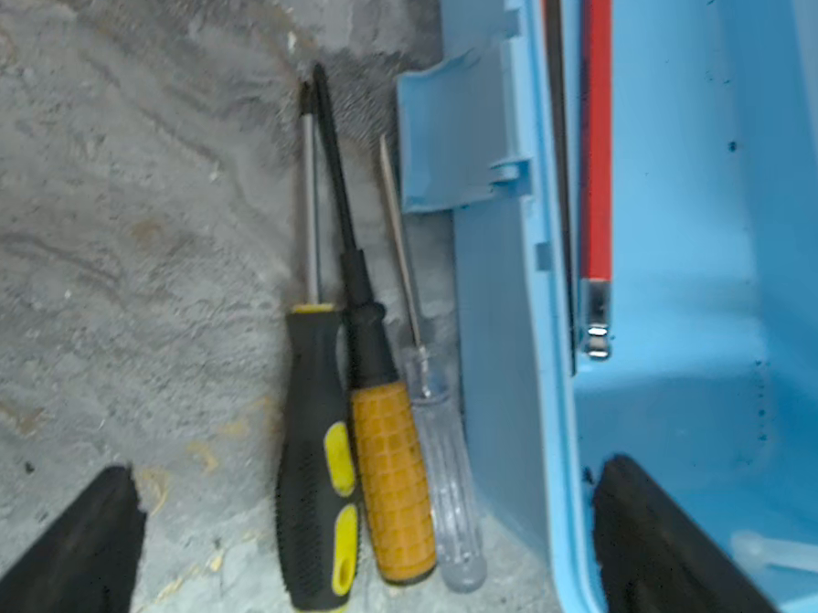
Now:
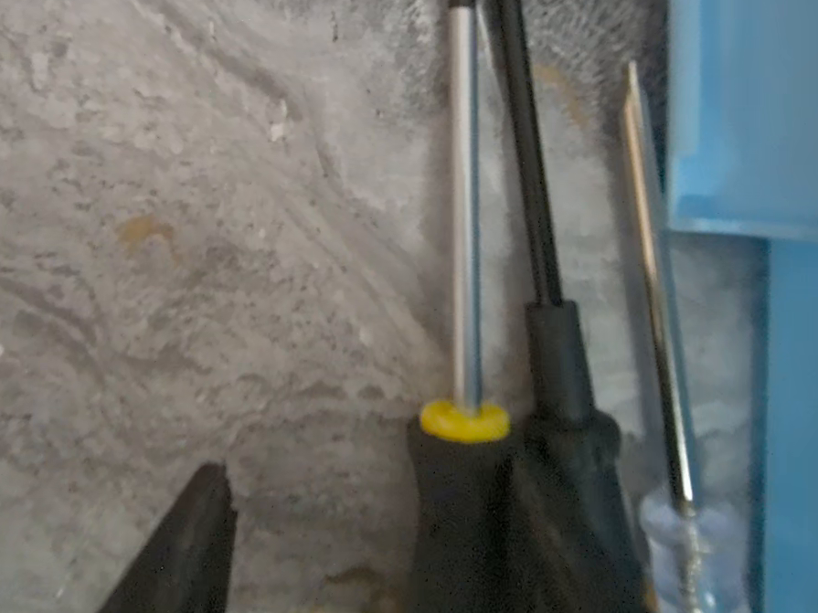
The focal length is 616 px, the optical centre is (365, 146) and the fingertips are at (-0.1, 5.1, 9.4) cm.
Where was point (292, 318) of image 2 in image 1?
[224, 269]
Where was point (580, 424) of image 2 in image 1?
[364, 303]
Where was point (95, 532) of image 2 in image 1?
[121, 389]
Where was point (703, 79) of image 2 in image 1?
[412, 143]
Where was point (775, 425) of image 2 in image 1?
[461, 308]
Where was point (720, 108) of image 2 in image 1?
[422, 156]
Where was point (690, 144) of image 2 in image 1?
[409, 173]
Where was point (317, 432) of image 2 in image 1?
[238, 327]
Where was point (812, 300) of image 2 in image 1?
[463, 238]
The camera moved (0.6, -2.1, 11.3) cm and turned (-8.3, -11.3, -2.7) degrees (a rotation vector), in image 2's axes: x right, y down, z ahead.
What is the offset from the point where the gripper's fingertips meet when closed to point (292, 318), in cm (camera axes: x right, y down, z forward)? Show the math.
In image 1: (224, 269)
Lens distortion: small
Without the rotation = (224, 269) rotated by (8.3, 11.3, 2.7) degrees = (346, 172)
Parallax in y = 172 - 318 = -146 px
Pixels from centre = 172 - 146 = 26 px
Depth = (focal length · move down - pixels from centre · move ahead) / parallax = (616 · (-2.1) - 26 · 11.3) / (-146) = (-1293.6 - 293.8) / (-146) = -1587.4 / (-146) = 10.9 cm
Right of the camera ≈ -1.3 cm
Down from the camera ≈ 2.8 cm
From the fingertips = (right, down, depth) - fingertips = (-1.3, 2.8, 10.9) - (-0.1, 5.1, 9.4) = (-1.2, -2.3, 1.5) cm
Between the fingers? no
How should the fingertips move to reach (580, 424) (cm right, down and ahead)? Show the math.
In image 1: (364, 303)
Lens distortion: small
Without the rotation = (364, 303) rotated by (8.3, 11.3, 2.7) degrees = (480, 215)
Parallax in y = 215 - 424 = -209 px
Pixels from centre = 215 - 146 = 69 px
Depth = (focal length · move down - pixels from centre · move ahead) / parallax = (616 · (-2.1) - 69 · 11.3) / (-209) = (-1293.6 - 779.7) / (-209) = -2073.3 / (-209) = 9.9 cm
Right of the camera ≈ 3.5 cm
Down from the camera ≈ 4.2 cm
From the fingertips = (right, down, depth) - fingertips = (3.5, 4.2, 9.9) - (-0.1, 5.1, 9.4) = (3.6, -0.9, 0.5) cm
Between the fingers? maybe
